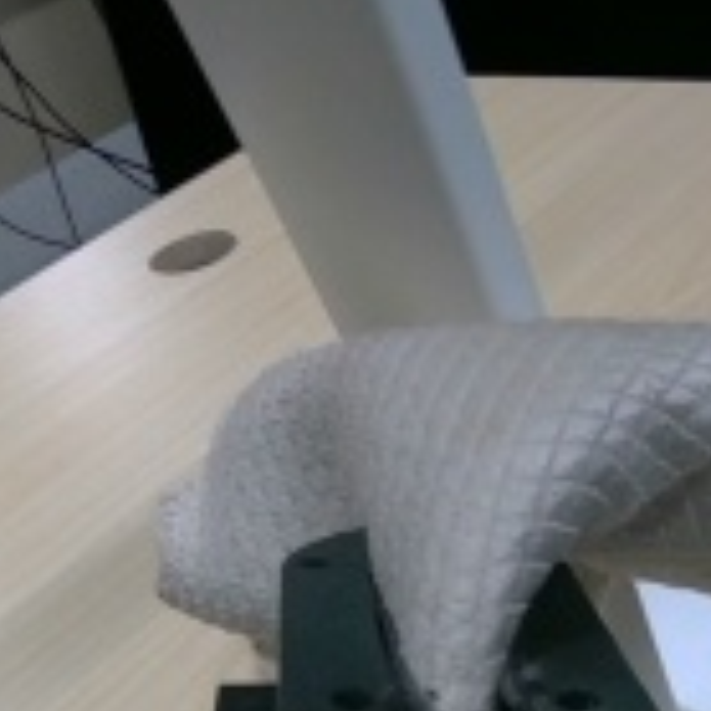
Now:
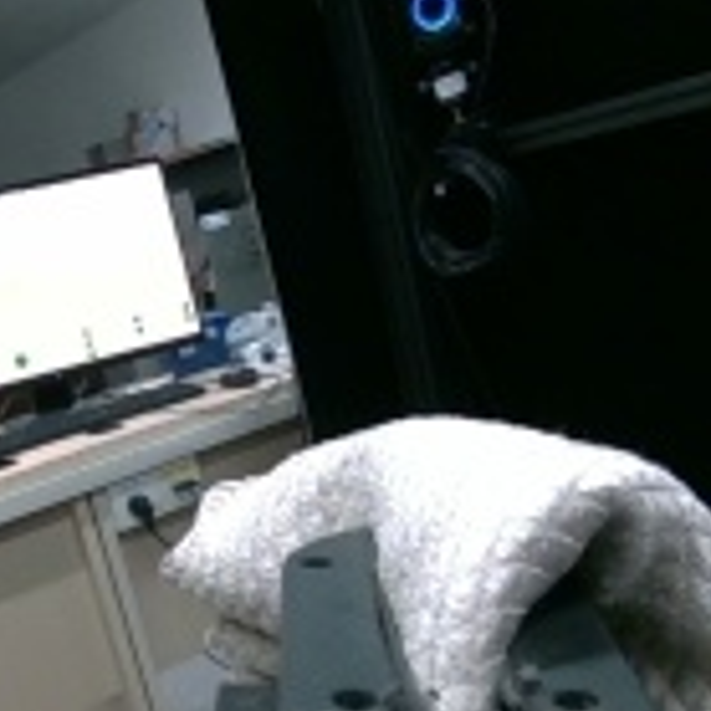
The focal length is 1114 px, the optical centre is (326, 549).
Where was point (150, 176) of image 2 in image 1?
out of view
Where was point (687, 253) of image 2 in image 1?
out of view
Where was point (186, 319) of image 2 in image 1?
out of view
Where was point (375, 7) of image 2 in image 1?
out of view
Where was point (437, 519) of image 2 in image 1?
moved
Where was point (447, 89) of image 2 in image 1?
out of view
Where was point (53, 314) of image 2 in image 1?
out of view
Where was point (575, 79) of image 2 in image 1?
out of view
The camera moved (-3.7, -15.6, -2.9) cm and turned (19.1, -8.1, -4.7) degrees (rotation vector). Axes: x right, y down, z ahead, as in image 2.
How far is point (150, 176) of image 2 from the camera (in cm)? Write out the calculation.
In image 1: out of view, so can't triangulate
Depth by eye ≈ 214.0 cm
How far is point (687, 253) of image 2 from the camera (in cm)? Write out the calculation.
In image 1: out of view, so can't triangulate
Depth by eye ≈ 137.7 cm
